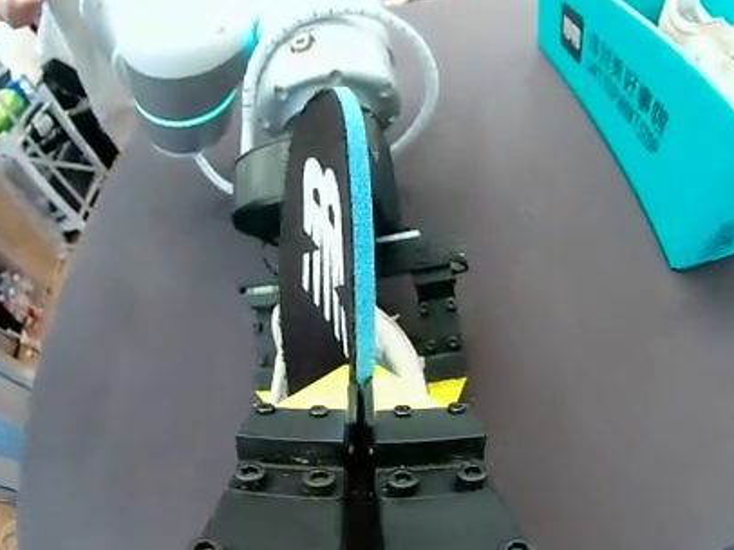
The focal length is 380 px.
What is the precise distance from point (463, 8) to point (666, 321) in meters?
0.571

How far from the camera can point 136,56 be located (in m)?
0.197

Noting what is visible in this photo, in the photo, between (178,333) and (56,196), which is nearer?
(178,333)

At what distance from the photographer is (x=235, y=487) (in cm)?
6.9

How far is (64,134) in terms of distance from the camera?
145.8cm

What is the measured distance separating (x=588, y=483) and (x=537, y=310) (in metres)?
0.127

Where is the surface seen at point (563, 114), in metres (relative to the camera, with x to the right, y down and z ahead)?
(0.209, -0.162, 0.337)

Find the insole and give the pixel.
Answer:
(328, 237)

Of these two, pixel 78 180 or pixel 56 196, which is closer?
pixel 56 196

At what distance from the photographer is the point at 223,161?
0.410m

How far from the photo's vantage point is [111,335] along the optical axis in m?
0.316

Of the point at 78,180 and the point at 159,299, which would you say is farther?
the point at 78,180

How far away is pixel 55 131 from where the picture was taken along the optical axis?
4.548ft

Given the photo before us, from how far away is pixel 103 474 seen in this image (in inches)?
9.51

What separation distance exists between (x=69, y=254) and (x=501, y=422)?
2187mm

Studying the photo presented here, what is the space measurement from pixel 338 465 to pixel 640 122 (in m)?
0.324

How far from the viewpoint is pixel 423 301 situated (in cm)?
20.0

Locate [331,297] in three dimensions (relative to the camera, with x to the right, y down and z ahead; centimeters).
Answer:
(-1.1, 0.7, 11.6)
